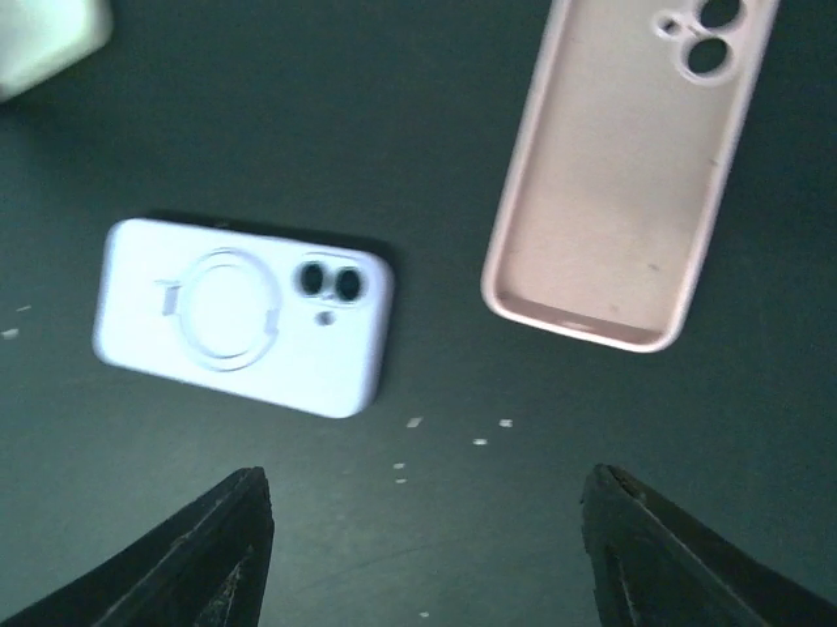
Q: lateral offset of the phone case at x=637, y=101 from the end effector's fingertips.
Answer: right: 0.083 m
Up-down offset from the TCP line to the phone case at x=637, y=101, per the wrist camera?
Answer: up: 0.060 m
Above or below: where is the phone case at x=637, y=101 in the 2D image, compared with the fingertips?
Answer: above
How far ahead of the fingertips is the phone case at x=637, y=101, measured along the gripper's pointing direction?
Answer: 0.148 m
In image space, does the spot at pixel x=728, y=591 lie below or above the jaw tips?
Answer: below
